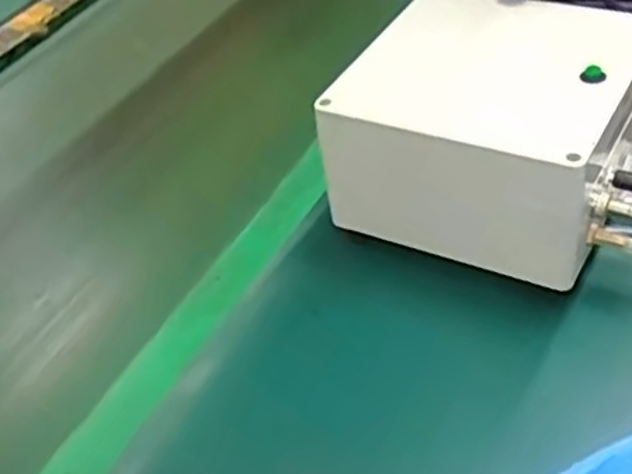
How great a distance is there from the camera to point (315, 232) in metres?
0.533

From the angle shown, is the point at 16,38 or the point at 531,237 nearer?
the point at 531,237

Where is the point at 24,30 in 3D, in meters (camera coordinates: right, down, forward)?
(-0.281, -0.200, 0.821)

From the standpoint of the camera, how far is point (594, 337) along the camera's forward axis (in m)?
0.482

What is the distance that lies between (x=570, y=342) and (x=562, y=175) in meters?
0.118

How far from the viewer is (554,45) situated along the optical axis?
48.9 centimetres

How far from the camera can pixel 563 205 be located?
0.430 m

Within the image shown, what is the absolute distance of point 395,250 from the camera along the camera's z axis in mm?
514

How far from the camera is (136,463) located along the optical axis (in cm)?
44.8

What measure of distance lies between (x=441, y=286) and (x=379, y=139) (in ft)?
0.330

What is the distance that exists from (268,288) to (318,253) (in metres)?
0.038

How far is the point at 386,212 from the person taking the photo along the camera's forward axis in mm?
497

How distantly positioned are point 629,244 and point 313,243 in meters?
0.189

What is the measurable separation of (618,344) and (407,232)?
0.455ft

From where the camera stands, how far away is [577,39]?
1.595 ft

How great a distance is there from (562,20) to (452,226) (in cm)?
14.8

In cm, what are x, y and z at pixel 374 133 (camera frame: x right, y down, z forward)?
(3.3, -5.7, 46.6)

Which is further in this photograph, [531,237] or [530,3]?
[530,3]

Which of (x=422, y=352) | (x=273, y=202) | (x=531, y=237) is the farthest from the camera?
(x=273, y=202)

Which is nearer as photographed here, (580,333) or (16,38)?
(580,333)

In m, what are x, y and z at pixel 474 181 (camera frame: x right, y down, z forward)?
(0.085, -0.030, 0.449)

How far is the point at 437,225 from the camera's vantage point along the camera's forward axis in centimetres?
48.2

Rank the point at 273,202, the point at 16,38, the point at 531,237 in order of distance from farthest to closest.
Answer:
the point at 16,38
the point at 273,202
the point at 531,237
